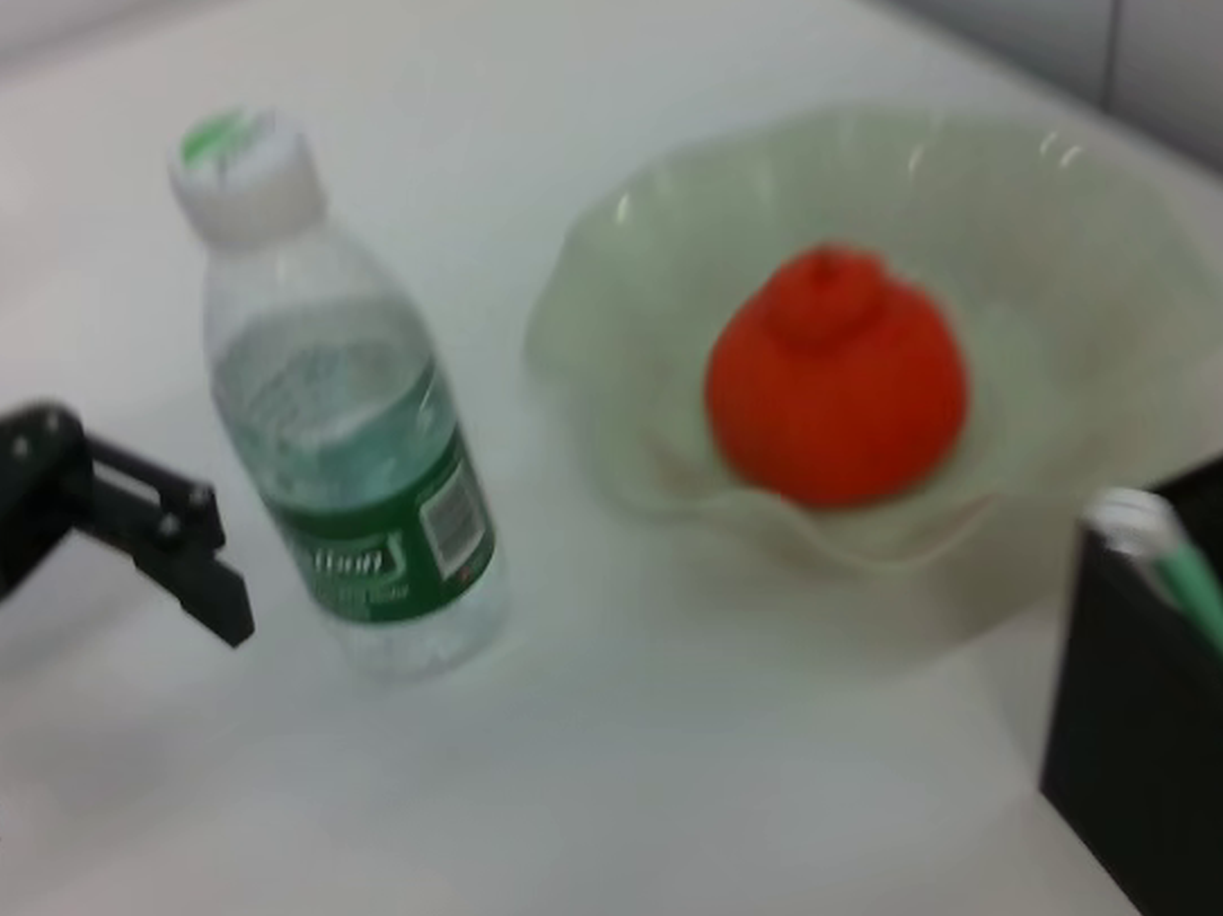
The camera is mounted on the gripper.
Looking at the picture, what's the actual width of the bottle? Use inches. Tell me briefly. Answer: 2.3 inches or so.
